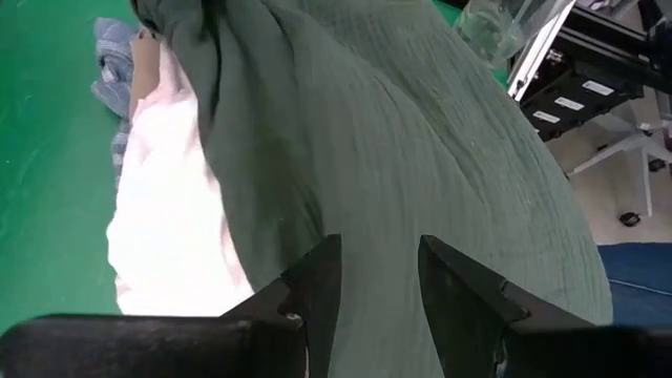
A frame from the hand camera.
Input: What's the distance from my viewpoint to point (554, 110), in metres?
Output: Maybe 0.541 metres.
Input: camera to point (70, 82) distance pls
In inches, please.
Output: Estimated at 10.8 inches.
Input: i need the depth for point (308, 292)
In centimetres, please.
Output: 6.8 centimetres.
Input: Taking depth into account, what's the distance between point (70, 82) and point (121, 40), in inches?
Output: About 2.4 inches.
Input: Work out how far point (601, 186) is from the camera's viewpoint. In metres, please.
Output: Its depth is about 1.502 metres.
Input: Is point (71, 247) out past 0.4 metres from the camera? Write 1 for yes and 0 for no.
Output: 0
